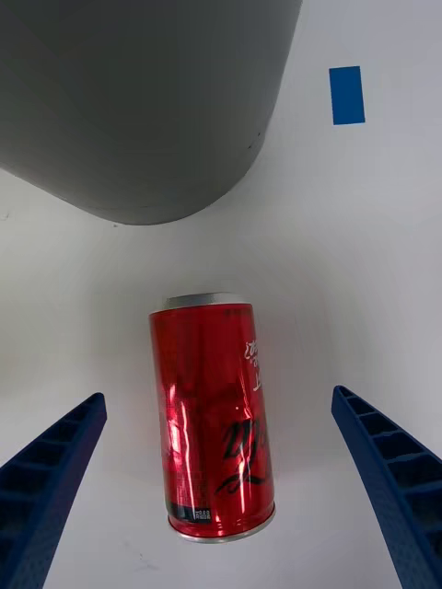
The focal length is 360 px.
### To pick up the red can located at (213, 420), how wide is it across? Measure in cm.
I'd say 4.8 cm.

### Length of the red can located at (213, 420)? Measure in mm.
Approximately 104 mm.

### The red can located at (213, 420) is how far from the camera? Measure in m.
The depth is 0.155 m.

